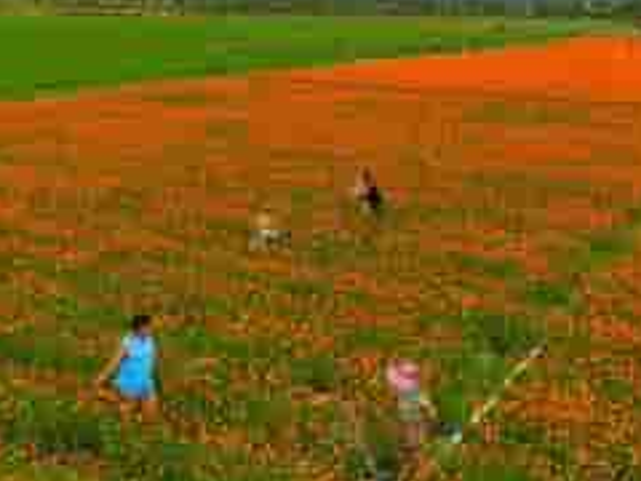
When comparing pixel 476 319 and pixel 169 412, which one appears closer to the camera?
pixel 169 412

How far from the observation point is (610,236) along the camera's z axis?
25.7 m

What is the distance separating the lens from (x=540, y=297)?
68.2 feet

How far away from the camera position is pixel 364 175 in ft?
87.2

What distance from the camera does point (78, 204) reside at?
28254 mm

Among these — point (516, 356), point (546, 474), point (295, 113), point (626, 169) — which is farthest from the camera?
point (295, 113)

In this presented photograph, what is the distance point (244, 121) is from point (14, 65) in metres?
35.8

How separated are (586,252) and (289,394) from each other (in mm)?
10932

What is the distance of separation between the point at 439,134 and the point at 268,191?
1407cm

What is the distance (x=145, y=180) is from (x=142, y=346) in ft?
59.4

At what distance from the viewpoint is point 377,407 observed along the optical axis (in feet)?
48.6

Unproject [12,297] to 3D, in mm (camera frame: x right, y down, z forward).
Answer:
(-4830, 895, 19207)

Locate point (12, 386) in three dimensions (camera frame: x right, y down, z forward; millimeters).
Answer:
(-3753, 1767, 14965)

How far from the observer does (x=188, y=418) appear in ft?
47.0

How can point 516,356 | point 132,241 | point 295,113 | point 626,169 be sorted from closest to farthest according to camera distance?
point 516,356 < point 132,241 < point 626,169 < point 295,113

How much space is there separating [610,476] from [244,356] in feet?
18.9

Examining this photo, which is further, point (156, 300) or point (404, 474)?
point (156, 300)

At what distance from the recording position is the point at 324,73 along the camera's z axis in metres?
74.6

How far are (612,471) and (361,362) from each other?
4512 mm

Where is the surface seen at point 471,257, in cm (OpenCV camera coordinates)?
(287, 33, 2321)

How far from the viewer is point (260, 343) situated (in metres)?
17.3

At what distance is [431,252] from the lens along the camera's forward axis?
2345 centimetres

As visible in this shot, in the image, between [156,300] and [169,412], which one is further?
[156,300]
